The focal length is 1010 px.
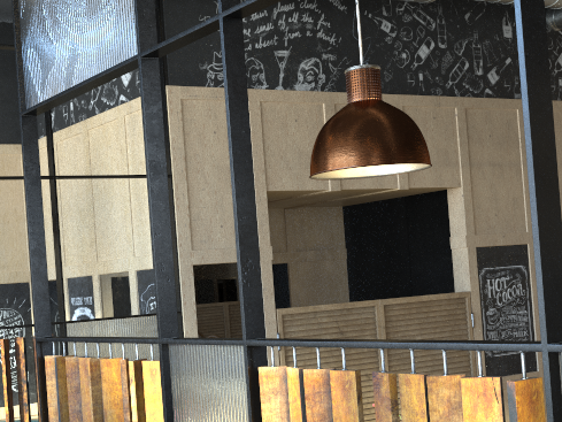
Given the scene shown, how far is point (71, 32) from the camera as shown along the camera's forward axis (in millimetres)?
2677

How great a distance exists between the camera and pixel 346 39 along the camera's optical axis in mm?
5681

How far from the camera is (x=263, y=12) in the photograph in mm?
5358

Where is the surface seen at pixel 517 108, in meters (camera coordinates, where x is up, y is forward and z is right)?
(0.61, 6.42, 1.41)

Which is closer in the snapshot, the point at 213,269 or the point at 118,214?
the point at 213,269

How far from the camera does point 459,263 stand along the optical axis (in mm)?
6101

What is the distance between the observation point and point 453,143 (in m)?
6.08

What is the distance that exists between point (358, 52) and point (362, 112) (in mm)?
2711

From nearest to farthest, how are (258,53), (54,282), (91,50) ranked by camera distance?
(91,50), (258,53), (54,282)

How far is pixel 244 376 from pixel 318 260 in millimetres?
4679

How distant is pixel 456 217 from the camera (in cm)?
611

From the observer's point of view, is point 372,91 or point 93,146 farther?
point 93,146

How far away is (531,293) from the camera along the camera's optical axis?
6350 millimetres

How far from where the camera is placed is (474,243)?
20.0 feet

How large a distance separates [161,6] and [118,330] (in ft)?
5.27

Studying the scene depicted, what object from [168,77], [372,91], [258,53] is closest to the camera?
[372,91]

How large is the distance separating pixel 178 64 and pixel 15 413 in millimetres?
2527

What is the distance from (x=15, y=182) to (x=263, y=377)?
4.60m

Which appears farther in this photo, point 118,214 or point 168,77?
point 118,214

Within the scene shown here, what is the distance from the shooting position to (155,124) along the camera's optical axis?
7.74ft

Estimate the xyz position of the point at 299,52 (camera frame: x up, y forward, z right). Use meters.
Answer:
(0.83, 5.48, 0.09)

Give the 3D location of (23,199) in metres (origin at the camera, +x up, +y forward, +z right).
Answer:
(0.08, 6.30, -1.63)

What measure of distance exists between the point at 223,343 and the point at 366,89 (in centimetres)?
128
